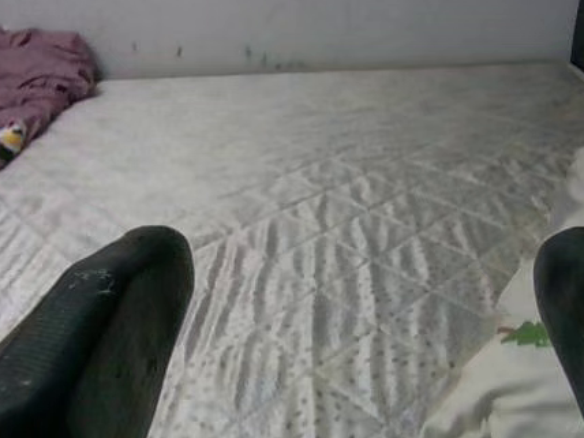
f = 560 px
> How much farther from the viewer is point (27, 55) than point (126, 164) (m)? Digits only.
0.340
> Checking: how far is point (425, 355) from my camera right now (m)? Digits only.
0.573
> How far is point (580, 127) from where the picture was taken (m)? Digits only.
1.021
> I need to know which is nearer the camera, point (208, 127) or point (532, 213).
point (532, 213)
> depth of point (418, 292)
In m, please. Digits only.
0.660
